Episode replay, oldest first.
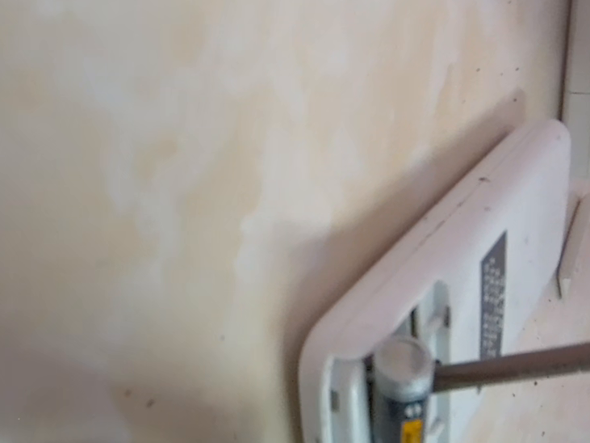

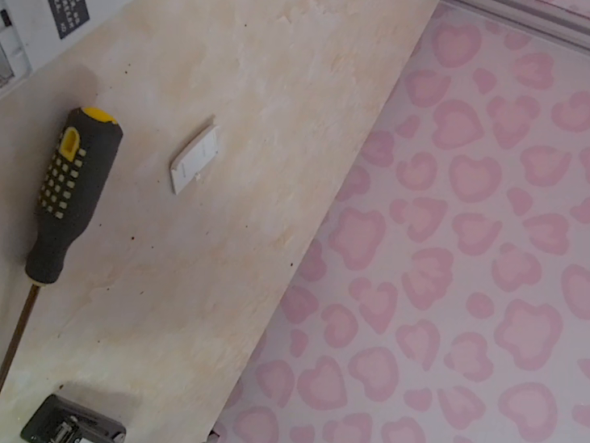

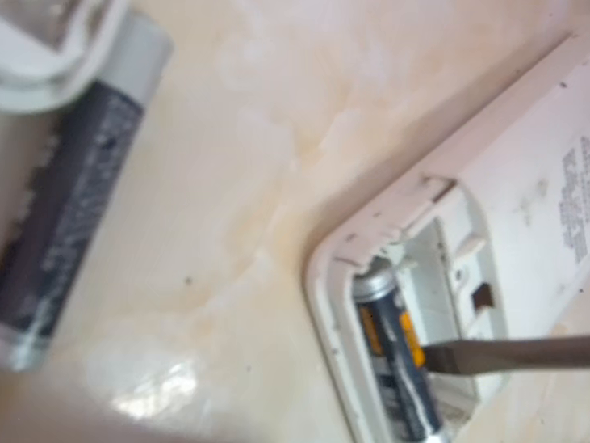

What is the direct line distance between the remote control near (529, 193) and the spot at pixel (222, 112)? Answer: Roughly 0.076 meters.
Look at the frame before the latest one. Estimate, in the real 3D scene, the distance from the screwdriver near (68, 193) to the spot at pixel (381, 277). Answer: Roughly 0.606 meters.
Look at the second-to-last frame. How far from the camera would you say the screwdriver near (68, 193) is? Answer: Roughly 0.266 meters.
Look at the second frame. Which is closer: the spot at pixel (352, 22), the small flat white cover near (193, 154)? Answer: The small flat white cover near (193, 154).
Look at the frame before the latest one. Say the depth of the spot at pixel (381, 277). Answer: Roughly 0.814 meters.
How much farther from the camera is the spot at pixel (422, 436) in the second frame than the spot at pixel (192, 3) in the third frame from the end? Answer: 0.693 meters.
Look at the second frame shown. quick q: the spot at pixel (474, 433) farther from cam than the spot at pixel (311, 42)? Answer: Yes.
